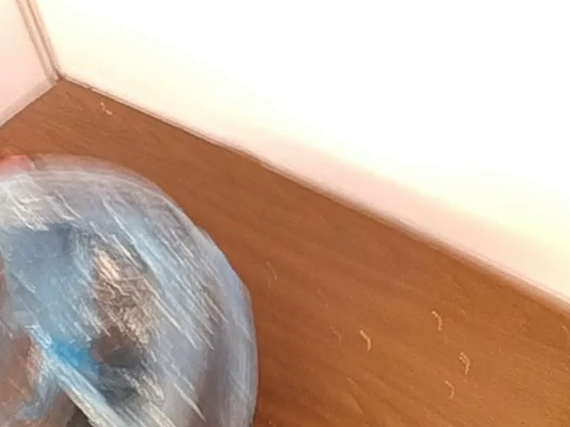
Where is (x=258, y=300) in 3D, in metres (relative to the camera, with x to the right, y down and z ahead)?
(-0.030, 0.100, 0.514)

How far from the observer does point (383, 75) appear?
0.45 meters

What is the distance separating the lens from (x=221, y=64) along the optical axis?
575mm

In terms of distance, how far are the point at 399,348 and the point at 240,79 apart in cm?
38.4

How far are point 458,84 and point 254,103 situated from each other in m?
0.28

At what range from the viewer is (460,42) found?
1.219 ft

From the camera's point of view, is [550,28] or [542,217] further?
[542,217]

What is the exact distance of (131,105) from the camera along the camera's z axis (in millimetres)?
762

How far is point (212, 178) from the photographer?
0.64 metres

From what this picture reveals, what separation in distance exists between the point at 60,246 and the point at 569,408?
525mm

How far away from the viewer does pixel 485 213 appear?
0.48 metres

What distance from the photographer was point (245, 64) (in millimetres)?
552

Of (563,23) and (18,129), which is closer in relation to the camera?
(563,23)

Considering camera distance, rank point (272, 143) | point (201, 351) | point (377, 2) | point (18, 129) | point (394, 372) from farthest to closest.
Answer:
point (18, 129) → point (272, 143) → point (394, 372) → point (377, 2) → point (201, 351)

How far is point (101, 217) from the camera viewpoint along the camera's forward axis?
262 mm

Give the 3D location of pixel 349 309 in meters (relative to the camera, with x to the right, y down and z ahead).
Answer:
(0.074, 0.109, 0.504)

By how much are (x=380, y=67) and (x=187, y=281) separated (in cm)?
32.4

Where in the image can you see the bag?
[42,337]
